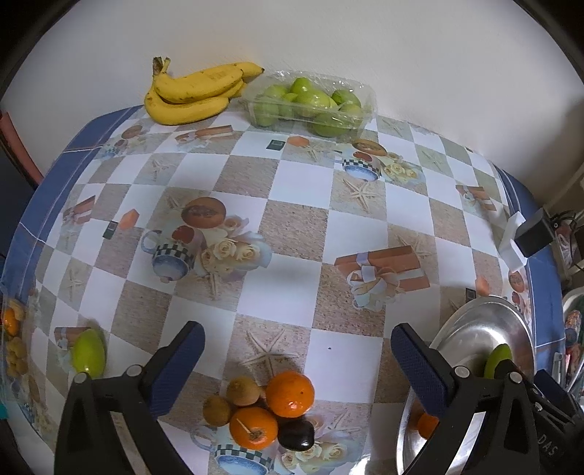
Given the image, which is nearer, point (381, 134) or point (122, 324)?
point (122, 324)

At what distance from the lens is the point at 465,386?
5.4cm

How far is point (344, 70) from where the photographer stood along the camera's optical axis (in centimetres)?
28.2

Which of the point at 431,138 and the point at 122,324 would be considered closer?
the point at 122,324

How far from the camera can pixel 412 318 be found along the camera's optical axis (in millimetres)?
194

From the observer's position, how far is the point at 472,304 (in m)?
0.17

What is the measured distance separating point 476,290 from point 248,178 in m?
0.31

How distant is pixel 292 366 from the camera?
17.3 centimetres

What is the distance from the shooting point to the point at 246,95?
249 mm

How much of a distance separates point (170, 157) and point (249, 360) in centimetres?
28.3

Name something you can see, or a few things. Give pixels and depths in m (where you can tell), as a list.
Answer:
- dark fruit [296, 435]: 0.132 m
- green mango [87, 352]

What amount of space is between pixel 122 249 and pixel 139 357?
0.12 m

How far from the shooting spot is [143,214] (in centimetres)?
22.3

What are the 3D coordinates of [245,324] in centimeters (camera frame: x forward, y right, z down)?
(18.5, -4.3, 5.8)

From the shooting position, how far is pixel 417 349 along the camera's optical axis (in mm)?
83

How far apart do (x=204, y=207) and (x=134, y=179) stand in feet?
0.47

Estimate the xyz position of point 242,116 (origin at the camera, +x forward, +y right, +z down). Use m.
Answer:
(0.313, -0.088, -0.235)

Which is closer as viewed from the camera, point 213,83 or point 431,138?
point 213,83
